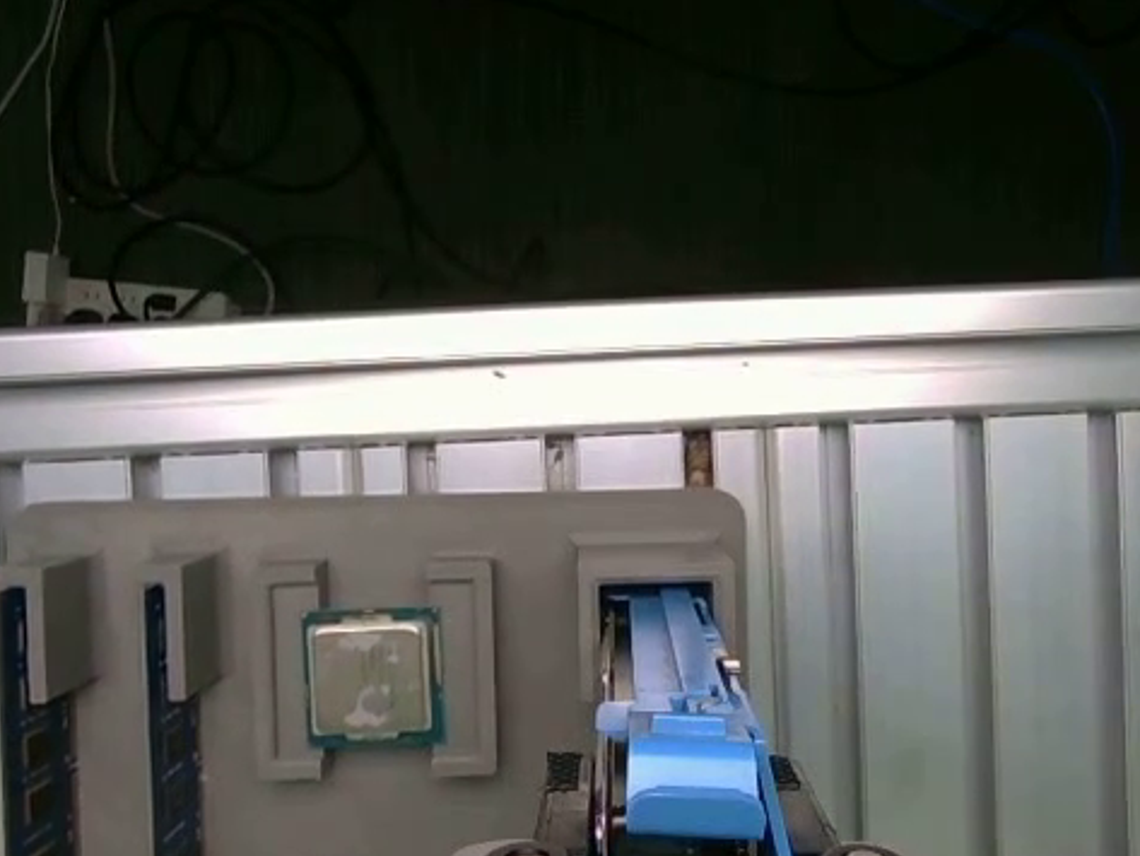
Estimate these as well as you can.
To place the disk at <673, 659> at the processor at <374, 676>, the robot would have to move it horizontally to the left in the image.
As the camera sees it, getting the grey holder tray at <504, 536> to the processor at <374, 676> takes a move of 3.3 cm left, 3.6 cm down and 1.3 cm back.
